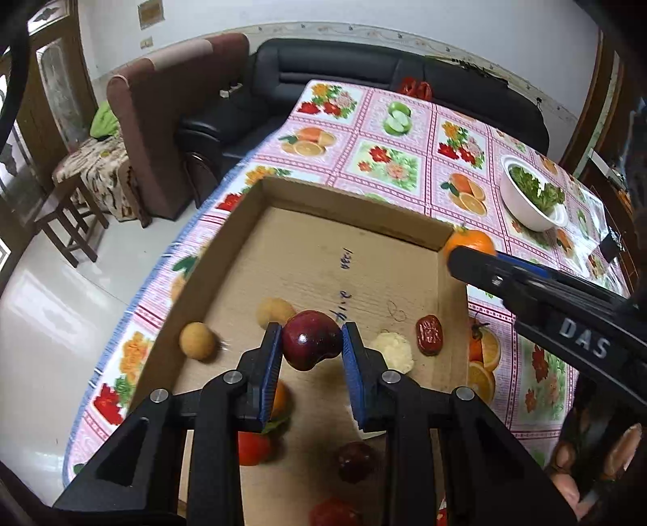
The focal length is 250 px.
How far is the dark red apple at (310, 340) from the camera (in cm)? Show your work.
Actual size ≈ 2.5 cm
Edges: (297, 313), (321, 361)
Apparent size = √((321 − 297)² + (361 − 313)²) = 54 px
Depth = focal length × actual size ÷ apparent size = 250 × 2.5 ÷ 54 = 11.6 cm
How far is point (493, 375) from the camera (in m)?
0.167
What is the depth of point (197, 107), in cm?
102.2
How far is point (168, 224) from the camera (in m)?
1.297
